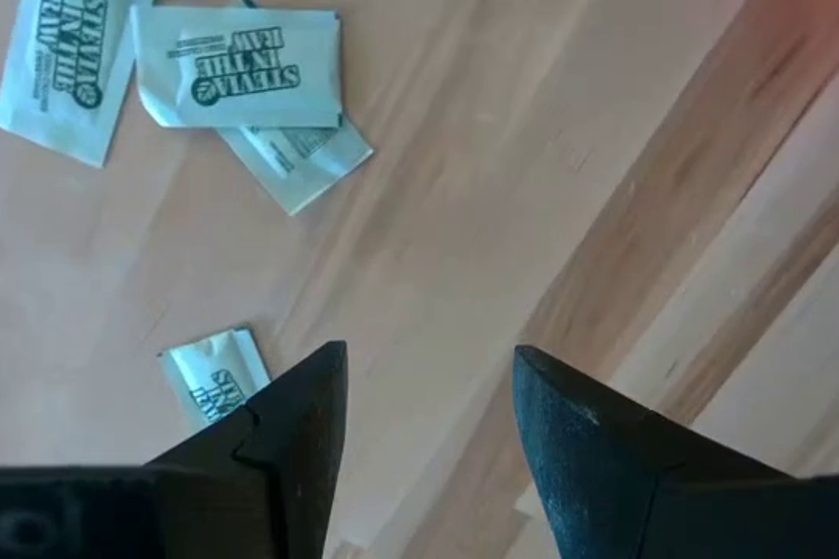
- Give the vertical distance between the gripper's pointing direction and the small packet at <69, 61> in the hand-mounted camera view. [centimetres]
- Jog 6.8 centimetres up.
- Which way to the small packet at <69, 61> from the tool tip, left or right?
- Left!
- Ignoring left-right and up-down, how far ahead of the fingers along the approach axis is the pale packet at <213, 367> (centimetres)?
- Looks like 6.9 centimetres.
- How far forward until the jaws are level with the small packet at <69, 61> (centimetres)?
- The small packet at <69, 61>: 7.3 centimetres.
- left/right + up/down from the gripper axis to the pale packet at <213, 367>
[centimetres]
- It's 7.7 centimetres left and 3.8 centimetres down.
